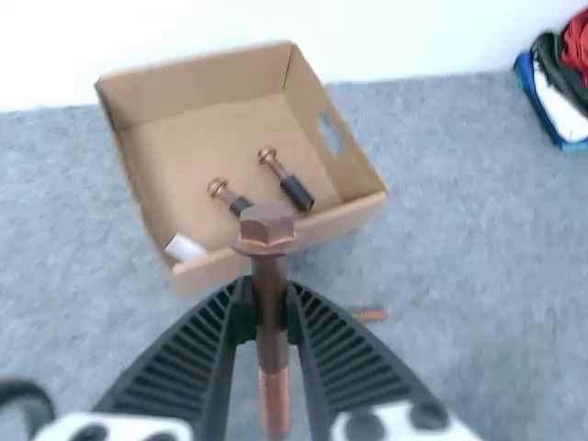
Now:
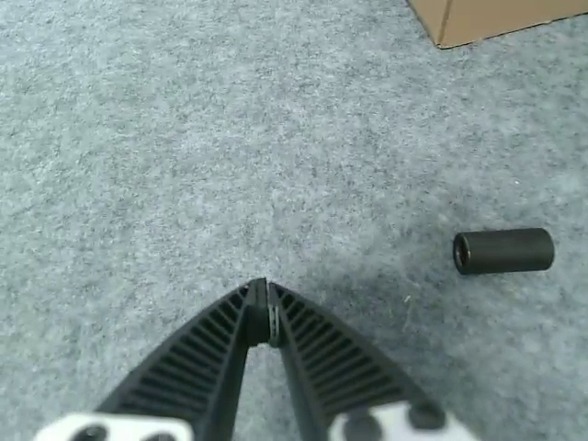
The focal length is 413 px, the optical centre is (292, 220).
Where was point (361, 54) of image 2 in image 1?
[119, 304]
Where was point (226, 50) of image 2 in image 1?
[2, 303]
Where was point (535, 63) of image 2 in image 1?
hidden
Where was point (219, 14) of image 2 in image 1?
out of view
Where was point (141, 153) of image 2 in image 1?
out of view
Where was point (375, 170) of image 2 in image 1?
hidden
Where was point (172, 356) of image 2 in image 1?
on the gripper
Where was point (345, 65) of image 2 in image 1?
[106, 316]
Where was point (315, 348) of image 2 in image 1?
on the gripper
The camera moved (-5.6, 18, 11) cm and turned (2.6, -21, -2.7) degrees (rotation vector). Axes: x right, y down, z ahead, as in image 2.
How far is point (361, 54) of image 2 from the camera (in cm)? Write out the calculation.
Same point in image 1: (119, 304)
Lens distortion: small
With the camera's turn undone = (119, 304) rotated by (-2.6, 21, 2.7) degrees = (275, 312)
Shift in y = 312 - 54 = 258 px
Pixels from centre = 312 - 220 = 92 px
Depth = (focal length * move down - pixels from centre * move ahead) / shift = (413 * 18 - 92 * 11) / 258 = (7434 - 1012) / 258 = 6422 / 258 = 24.9 cm
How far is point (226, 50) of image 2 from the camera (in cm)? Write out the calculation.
Same point in image 1: (2, 303)
Lens distortion: small
With the camera's turn undone = (2, 303) rotated by (-2.6, 21, 2.7) degrees = (184, 300)
Shift in y = 300 - 50 = 250 px
Pixels from centre = 300 - 220 = 80 px
Depth = (focal length * move down - pixels from centre * move ahead) / shift = (413 * 18 - 80 * 11) / 250 = (7434 - 880) / 250 = 6554 / 250 = 26.2 cm
